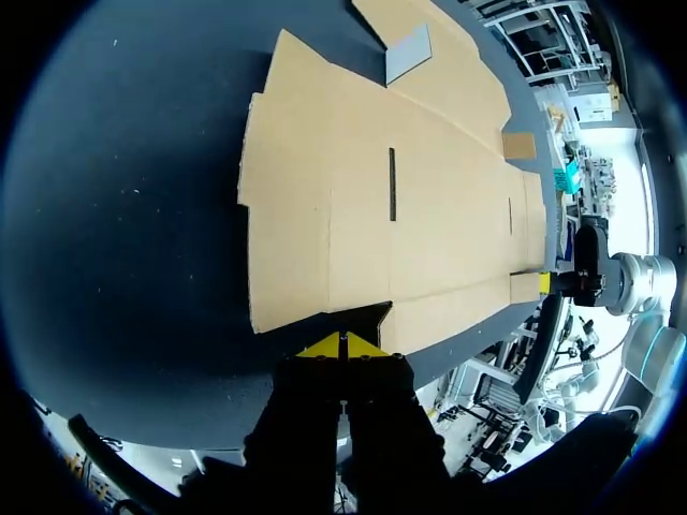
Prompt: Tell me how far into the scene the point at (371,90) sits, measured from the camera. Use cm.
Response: About 11.2 centimeters

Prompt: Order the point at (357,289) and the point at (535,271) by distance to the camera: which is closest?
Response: The point at (357,289)

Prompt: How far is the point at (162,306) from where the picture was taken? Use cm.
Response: About 7.2 centimeters

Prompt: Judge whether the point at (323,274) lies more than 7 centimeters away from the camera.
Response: Yes

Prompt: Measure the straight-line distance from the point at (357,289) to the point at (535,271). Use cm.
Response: About 28.1 centimeters

